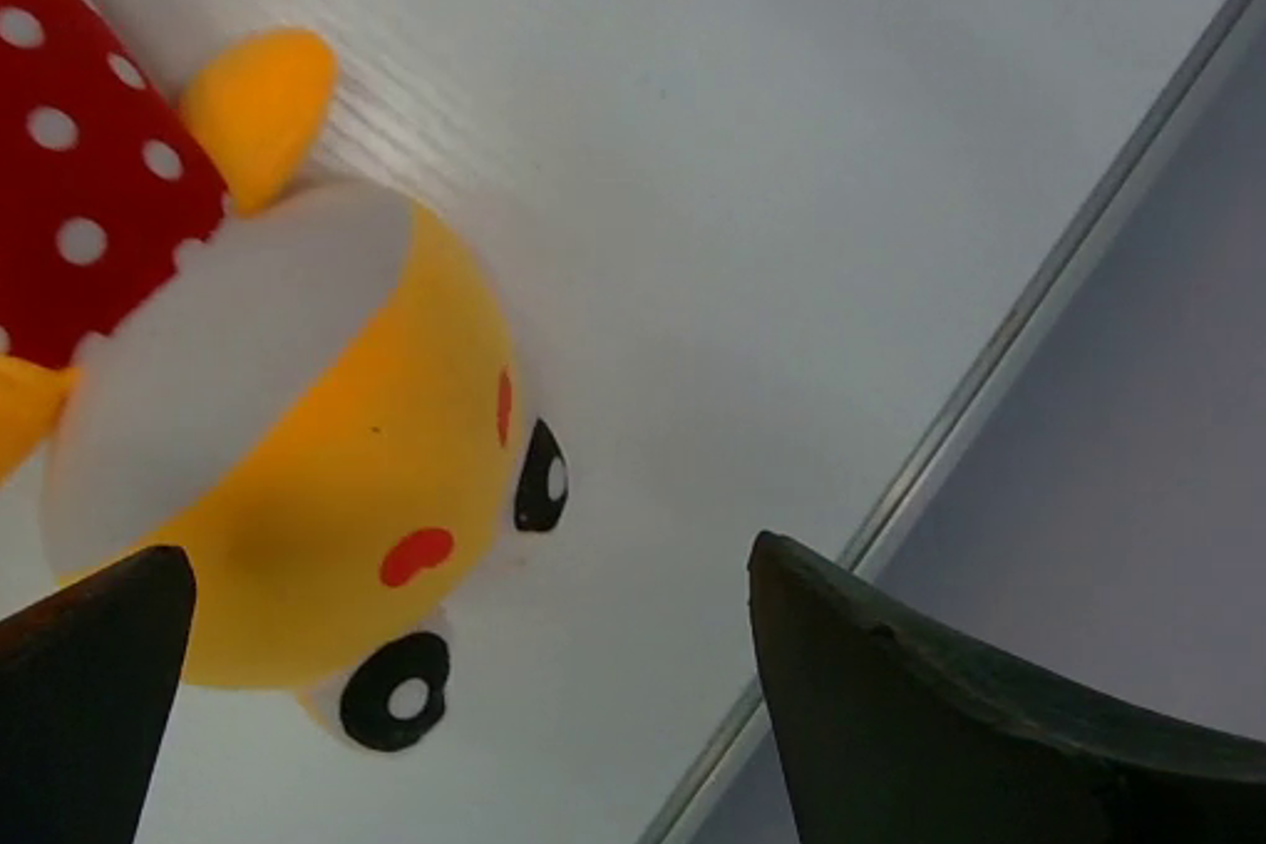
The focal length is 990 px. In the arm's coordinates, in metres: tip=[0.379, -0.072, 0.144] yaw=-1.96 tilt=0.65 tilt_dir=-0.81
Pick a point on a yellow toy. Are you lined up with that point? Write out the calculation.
Yellow toy: pixel (274, 383)
Spot straight below the gripper: (422, 495)
Gap right in the picture ≈ -0.024 m
Gap up in the picture ≈ 0.022 m
Picture right, in the arm's axes = (cos(yaw), sin(yaw)) = (cos(-1.96), sin(-1.96)) = (-0.379, -0.925)
Picture up, in the arm's axes = (-sin(yaw), cos(yaw)) = (0.925, -0.379)
Move = gap right × picture right + gap up × picture up = -0.024 × (-0.379, -0.925) + 0.022 × (0.925, -0.379) = (0.029, 0.014) m
Target = tip + move = (0.379, -0.072) + (0.029, 0.014) = (0.408, -0.058) m
Distance to move = √(0.029² + 0.014²) = 0.032 m
Lined up (within 0.02 m)? 0.032 ≥ 0.02, so no
